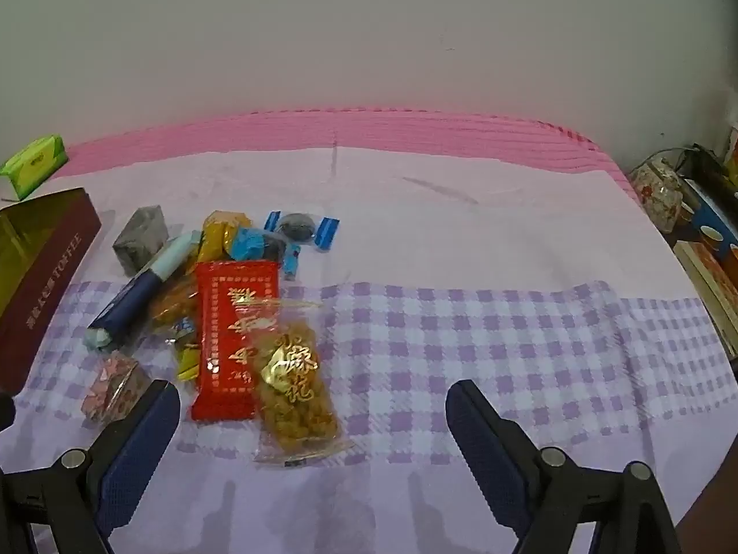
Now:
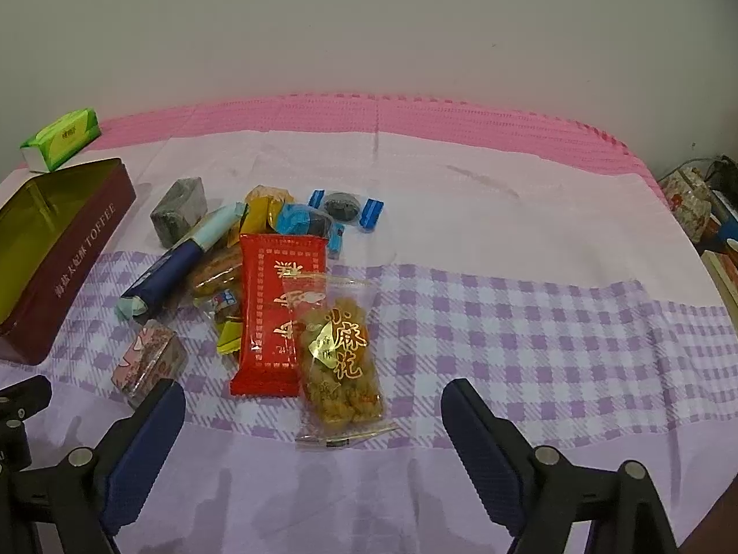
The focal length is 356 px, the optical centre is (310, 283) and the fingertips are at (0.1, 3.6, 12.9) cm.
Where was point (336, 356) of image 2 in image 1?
[288, 380]
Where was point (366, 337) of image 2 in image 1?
[318, 359]
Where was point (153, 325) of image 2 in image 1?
[117, 355]
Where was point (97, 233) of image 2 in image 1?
[65, 264]
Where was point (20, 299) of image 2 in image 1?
out of view
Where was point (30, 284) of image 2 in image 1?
[4, 316]
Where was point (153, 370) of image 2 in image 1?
[119, 399]
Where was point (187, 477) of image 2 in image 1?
[157, 497]
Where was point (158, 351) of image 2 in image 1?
[122, 380]
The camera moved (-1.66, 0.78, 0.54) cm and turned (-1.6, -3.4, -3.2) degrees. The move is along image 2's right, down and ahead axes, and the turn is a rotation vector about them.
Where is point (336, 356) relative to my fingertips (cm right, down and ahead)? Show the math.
Same point in image 1: (288, 380)
Lens distortion: small
With the camera's turn undone = (288, 380) rotated by (1.6, 3.4, 3.2) degrees = (304, 368)
Shift in x = 304 - 336 = -32 px
Pixels from centre = 304 - 310 = -6 px
Depth = (focal length · move right - pixels from centre · move ahead) / shift = (356 · (-1.66) - (-6) · 0.54) / (-32) = (-590.96 - (-3.24)) / (-32) = -587.72 / (-32) = 18.4 cm
Right of the camera = (x - centre x) · depth / focal length = (336 - 310) · 18.4 / 356 = 1.3 cm
Down from the camera = (y - centre y) · depth / focal length = (356 - 283) · 18.4 / 356 = 3.8 cm
From the fingertips = (right, down, depth) - fingertips = (1.3, 3.8, 18.4) - (0.1, 3.6, 12.9) = (1.2, 0.2, 5.5) cm
Between the fingers? no
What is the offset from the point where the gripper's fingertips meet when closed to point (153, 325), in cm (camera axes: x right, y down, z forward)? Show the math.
Same point in image 1: (117, 355)
Lens distortion: too large to triangulate
Estimated depth ≈ 20.0 cm
Right of the camera ≈ -9.5 cm
Down from the camera ≈ 2.5 cm
From the fingertips = (right, down, depth) - fingertips = (-9.5, 2.5, 20.0) - (0.1, 3.6, 12.9) = (-9.6, -1.1, 7.1) cm
Between the fingers? no
